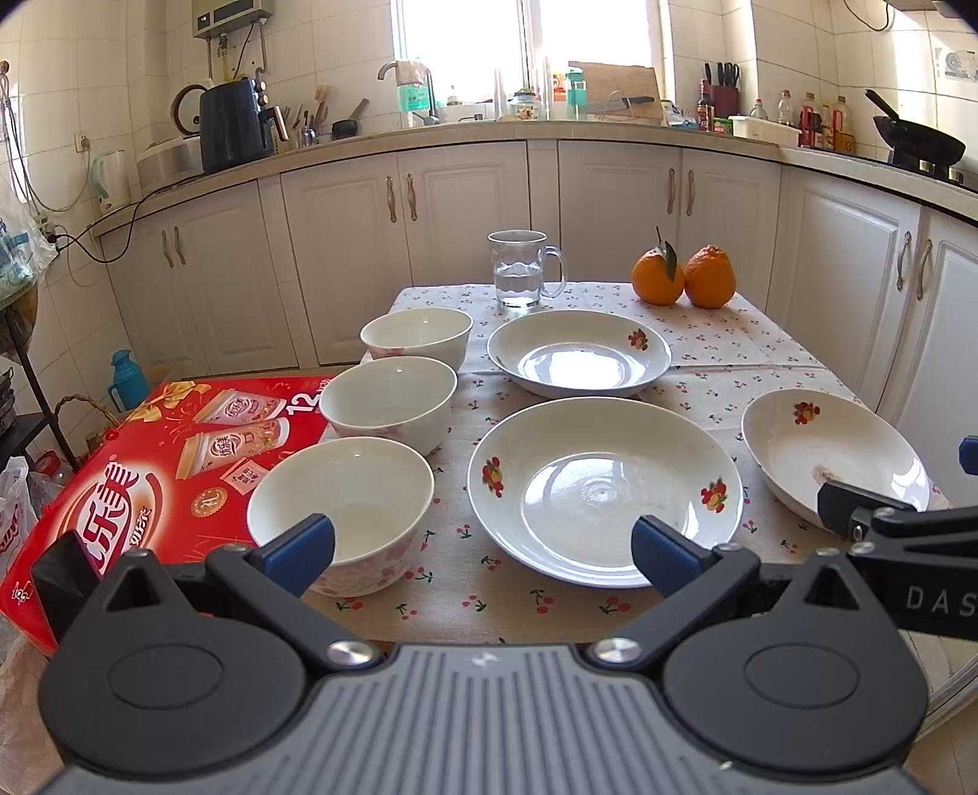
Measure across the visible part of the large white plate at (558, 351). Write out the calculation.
True size ≈ 18.2 cm
Opposite edges: (489, 354), (670, 351)
Size in the image = √((670 - 489)² + (354 - 351)²) = 181 px
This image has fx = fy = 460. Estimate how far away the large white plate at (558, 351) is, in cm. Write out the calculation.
Depth = focal length × true size / size in the image = 460 × 18.2 / 181 = 46.3 cm
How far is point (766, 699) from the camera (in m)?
0.042
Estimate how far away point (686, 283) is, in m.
0.601
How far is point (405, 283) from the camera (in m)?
1.357
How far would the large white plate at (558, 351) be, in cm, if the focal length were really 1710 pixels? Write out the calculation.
Depth = focal length × true size / size in the image = 1710 × 18.2 / 181 = 171.9 cm
